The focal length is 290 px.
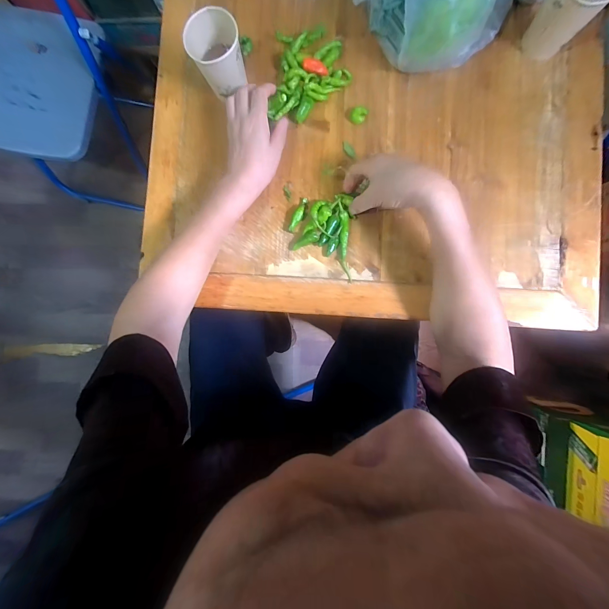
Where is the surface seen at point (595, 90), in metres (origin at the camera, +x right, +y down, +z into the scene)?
(0.417, -0.307, 0.412)

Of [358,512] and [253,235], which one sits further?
[253,235]

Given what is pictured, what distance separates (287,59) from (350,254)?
0.309m

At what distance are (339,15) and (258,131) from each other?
9.93 inches

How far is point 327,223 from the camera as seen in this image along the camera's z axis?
42.1cm

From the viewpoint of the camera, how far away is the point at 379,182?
0.354 meters

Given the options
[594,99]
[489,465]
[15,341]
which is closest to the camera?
[489,465]

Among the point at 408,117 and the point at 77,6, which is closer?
the point at 408,117

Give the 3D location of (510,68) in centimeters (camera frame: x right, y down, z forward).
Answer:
(30.6, -35.0, 42.5)

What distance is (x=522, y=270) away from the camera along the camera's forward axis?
41.2cm

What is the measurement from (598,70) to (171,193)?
0.650 metres

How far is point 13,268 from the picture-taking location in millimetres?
1143

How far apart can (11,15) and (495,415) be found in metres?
1.350

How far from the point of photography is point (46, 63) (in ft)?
2.585

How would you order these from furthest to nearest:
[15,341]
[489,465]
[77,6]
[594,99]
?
[15,341] → [77,6] → [594,99] → [489,465]

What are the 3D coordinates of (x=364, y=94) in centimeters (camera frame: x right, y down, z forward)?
(9.2, -32.2, 44.1)

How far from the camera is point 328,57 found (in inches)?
16.90

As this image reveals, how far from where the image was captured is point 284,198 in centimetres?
44.0

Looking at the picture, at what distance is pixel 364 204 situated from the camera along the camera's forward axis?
1.291 ft

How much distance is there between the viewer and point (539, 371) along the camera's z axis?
0.943 meters

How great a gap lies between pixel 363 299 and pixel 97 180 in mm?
1352

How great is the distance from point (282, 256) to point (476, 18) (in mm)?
384

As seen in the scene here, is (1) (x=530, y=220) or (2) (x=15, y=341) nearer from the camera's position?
(1) (x=530, y=220)
